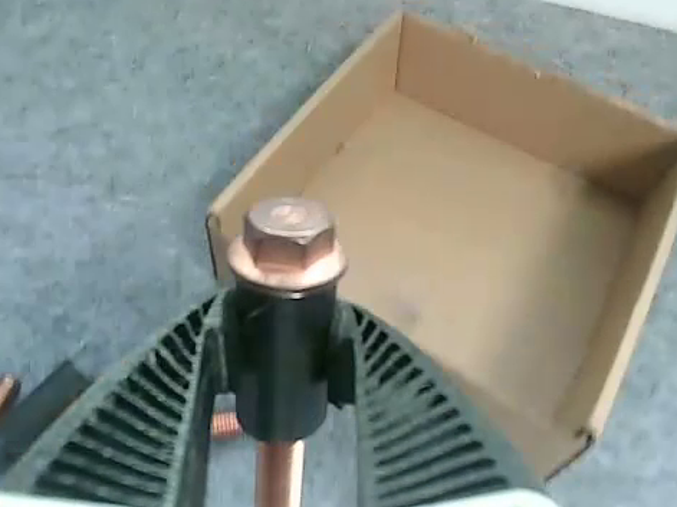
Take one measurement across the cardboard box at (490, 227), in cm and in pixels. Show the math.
Real size ≈ 15.1 cm
Edges: (299, 111), (643, 320)
Apparent size = √((643 - 299)² + (320 - 111)²) = 403 px
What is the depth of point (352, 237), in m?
0.296
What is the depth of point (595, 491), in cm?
23.6
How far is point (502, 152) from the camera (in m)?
0.331
